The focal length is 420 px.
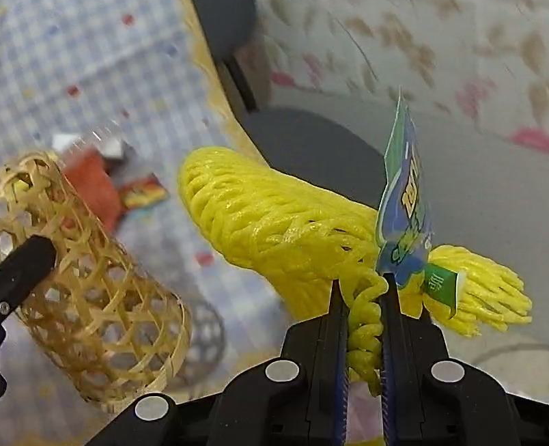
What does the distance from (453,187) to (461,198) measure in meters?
0.022

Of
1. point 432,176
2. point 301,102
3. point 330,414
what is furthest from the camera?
point 301,102

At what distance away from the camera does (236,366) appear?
337mm

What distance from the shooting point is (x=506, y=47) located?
403 millimetres

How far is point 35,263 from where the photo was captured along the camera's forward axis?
0.163 meters

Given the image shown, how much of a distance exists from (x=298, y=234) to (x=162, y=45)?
1.717 ft

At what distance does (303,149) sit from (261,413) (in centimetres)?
41.5

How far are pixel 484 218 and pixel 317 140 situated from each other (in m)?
0.313

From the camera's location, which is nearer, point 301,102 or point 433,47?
point 433,47

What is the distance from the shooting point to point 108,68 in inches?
21.56

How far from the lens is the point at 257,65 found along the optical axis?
82.9cm

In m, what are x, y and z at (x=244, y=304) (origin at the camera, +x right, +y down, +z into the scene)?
(-0.025, 0.066, 0.336)

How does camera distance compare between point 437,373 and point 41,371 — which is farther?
point 41,371

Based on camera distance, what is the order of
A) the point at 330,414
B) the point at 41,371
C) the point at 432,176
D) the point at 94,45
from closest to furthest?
the point at 330,414
the point at 41,371
the point at 94,45
the point at 432,176

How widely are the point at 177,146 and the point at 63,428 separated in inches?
16.28

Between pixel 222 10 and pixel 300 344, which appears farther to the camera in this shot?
pixel 222 10

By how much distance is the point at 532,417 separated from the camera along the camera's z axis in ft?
0.206

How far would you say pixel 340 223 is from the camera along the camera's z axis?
5.43 inches

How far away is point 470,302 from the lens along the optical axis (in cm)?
12.7

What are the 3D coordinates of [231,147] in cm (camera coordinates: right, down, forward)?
(-5.6, -9.5, 53.3)

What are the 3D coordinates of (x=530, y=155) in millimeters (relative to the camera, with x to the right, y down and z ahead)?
(326, -84, 463)

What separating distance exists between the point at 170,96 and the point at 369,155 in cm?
33.5

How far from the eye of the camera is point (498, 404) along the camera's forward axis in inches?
2.45
